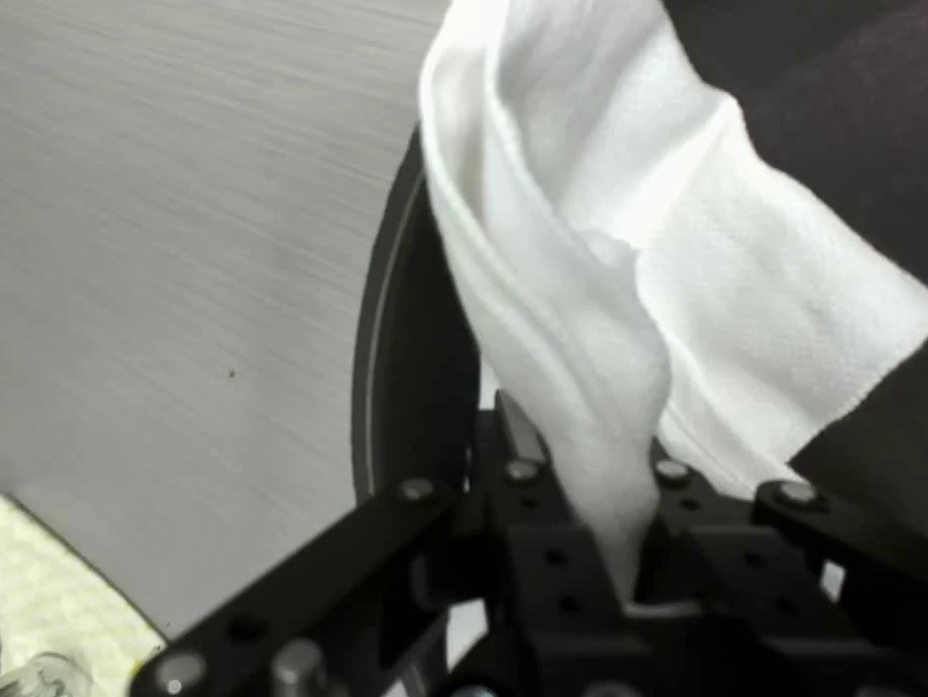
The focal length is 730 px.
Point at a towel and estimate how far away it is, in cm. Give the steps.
Pixel: (690, 313)
Edges: (422, 69), (789, 458)
Apparent size = √((789 - 422)² + (458 - 69)²) = 535 px
Physical size ≈ 12.3 cm
Distance from the camera = focal length · physical size / apparent size = 730 · 12.3 / 535 = 16.8 cm
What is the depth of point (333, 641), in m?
0.091
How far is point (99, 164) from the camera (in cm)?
34.2
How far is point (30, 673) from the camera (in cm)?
44.9
